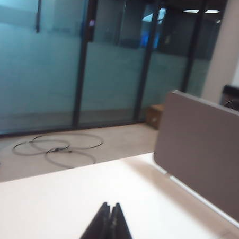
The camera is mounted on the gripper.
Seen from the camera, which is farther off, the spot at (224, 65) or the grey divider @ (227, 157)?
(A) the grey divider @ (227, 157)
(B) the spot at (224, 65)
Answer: (B)
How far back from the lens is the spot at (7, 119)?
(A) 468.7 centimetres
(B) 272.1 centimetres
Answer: (B)
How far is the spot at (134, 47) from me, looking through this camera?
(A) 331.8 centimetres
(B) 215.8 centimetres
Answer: (A)
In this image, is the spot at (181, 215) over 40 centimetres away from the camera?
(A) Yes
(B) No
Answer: (A)
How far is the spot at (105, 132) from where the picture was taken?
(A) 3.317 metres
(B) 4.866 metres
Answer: (A)
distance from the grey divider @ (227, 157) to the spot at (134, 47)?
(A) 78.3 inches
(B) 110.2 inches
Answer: (B)
